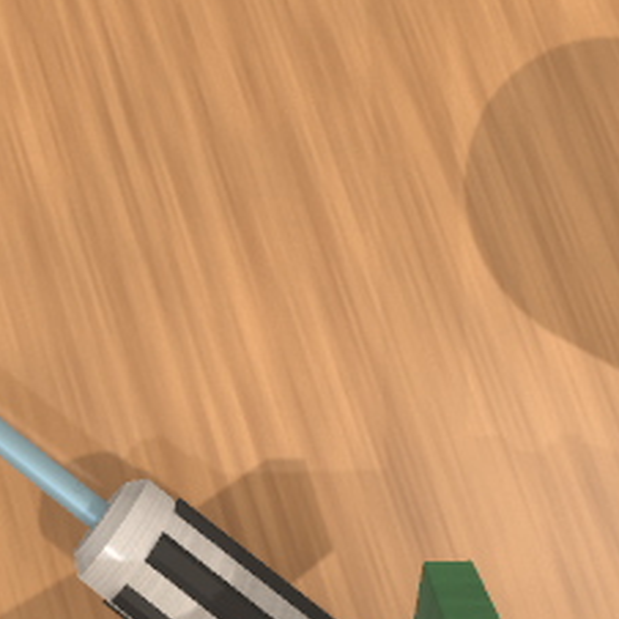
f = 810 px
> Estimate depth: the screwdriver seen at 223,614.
15.0 cm.
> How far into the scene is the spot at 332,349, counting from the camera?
It's roughly 17.8 cm from the lens.
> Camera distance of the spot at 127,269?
The camera is 17.0 cm from the spot at 127,269.
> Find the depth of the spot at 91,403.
The spot at 91,403 sits about 16.8 cm away.
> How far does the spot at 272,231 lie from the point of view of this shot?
Close to 17.6 cm.
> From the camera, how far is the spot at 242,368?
The depth is 17.4 cm.
